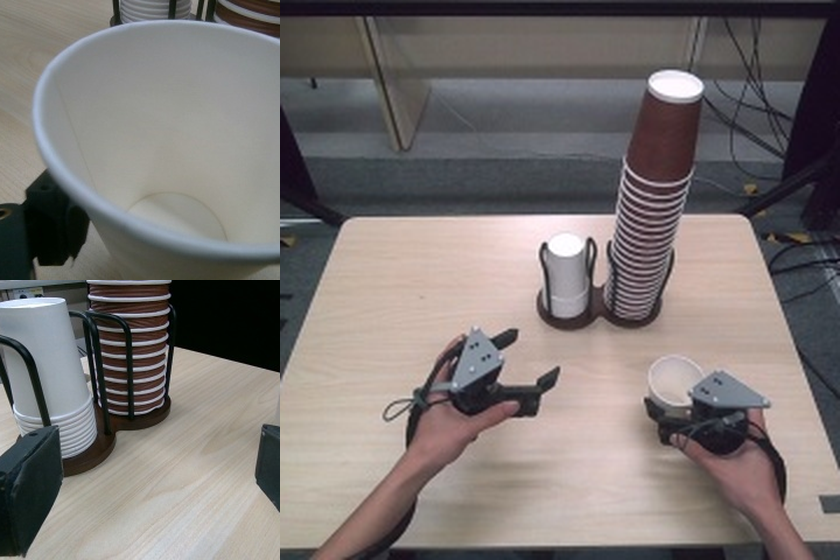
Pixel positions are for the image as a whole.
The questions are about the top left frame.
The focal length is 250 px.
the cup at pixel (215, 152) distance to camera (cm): 9.7
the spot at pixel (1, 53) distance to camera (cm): 25.2
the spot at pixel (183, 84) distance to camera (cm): 8.6
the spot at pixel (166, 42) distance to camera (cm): 7.8
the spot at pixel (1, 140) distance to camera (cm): 17.1
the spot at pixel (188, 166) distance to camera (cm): 10.7
